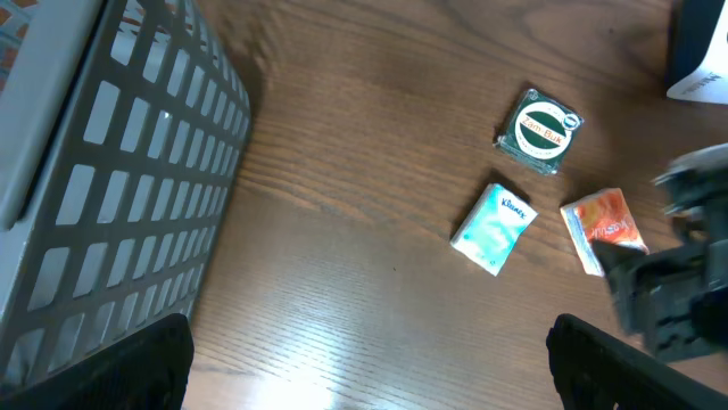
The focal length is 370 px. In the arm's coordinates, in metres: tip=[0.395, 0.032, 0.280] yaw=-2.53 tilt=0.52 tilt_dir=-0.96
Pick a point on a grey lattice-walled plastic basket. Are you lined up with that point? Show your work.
Grey lattice-walled plastic basket: pixel (125, 117)
Going straight down, the gripper lands at: (366, 256)
Offset right in the picture ≈ -0.112 m
Offset up in the picture ≈ 0.079 m
Picture right, in the arm's axes = (cos(yaw), sin(yaw)) = (cos(-2.53), sin(-2.53)) = (-0.819, -0.574)
Picture up, in the arm's axes = (-sin(yaw), cos(yaw)) = (0.574, -0.819)
Move = offset right × picture right + offset up × picture up = -0.112 × (-0.819, -0.574) + 0.079 × (0.574, -0.819) = (0.137, 0.000) m
Goal = tip + move = (0.395, 0.032) + (0.137, 0.000) = (0.532, 0.032) m
Length of the move = √(0.137² + 0.000²) = 0.137 m
Lined up (within 0.02 m)? 0.137 ≥ 0.02, so no
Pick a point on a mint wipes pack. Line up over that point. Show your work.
Mint wipes pack: pixel (502, 215)
Going straight down, the gripper lands at: (366, 256)
Offset right in the picture ≈ 0.128 m
Offset up in the picture ≈ 0.042 m
Picture right, in the arm's axes = (cos(yaw), sin(yaw)) = (cos(-2.53), sin(-2.53)) = (-0.819, -0.574)
Picture up, in the arm's axes = (-sin(yaw), cos(yaw)) = (0.574, -0.819)
Move = offset right × picture right + offset up × picture up = 0.128 × (-0.819, -0.574) + 0.042 × (0.574, -0.819) = (-0.081, -0.108) m
Goal = tip + move = (0.395, 0.032) + (-0.081, -0.108) = (0.314, -0.076) m
Length of the move = √((-0.081)² + (-0.108)²) = 0.135 m
Lined up to begin with (within 0.02 m)? 0.135 ≥ 0.02, so no
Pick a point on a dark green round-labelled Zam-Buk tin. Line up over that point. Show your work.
Dark green round-labelled Zam-Buk tin: pixel (544, 124)
Going straight down, the gripper lands at: (366, 256)
Offset right in the picture ≈ 0.173 m
Offset up in the picture ≈ 0.132 m
Picture right, in the arm's axes = (cos(yaw), sin(yaw)) = (cos(-2.53), sin(-2.53)) = (-0.819, -0.574)
Picture up, in the arm's axes = (-sin(yaw), cos(yaw)) = (0.574, -0.819)
Move = offset right × picture right + offset up × picture up = 0.173 × (-0.819, -0.574) + 0.132 × (0.574, -0.819) = (-0.066, -0.207) m
Goal = tip + move = (0.395, 0.032) + (-0.066, -0.207) = (0.329, -0.175) m
Length of the move = √((-0.066)² + (-0.207)²) = 0.217 m
Lined up to begin with (within 0.02 m)? 0.217 ≥ 0.02, so no
